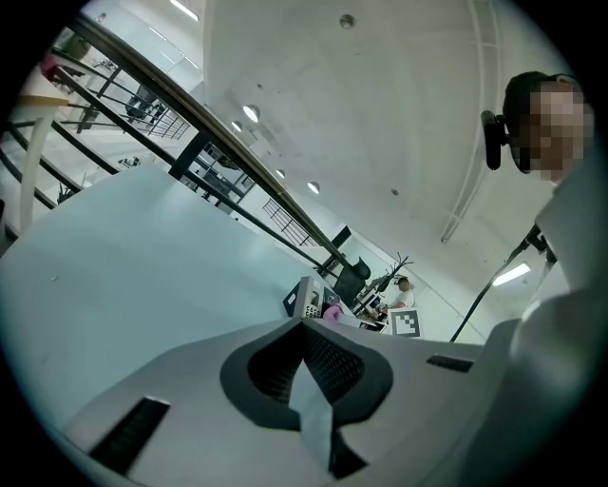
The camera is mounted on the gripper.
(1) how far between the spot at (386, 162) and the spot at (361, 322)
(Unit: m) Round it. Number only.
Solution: 3.7
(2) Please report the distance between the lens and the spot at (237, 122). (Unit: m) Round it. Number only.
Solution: 4.2
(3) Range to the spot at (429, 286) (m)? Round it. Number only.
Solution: 3.2
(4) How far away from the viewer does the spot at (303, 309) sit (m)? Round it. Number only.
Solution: 0.3
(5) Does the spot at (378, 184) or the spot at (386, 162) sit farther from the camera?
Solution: spot at (378, 184)
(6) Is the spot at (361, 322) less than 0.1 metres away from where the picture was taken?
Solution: no
